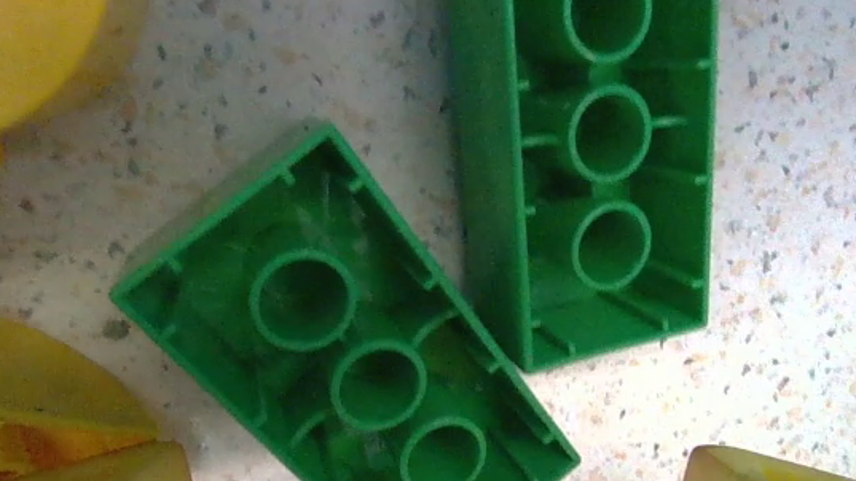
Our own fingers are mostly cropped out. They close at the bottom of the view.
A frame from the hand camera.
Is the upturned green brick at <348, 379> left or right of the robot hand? Left
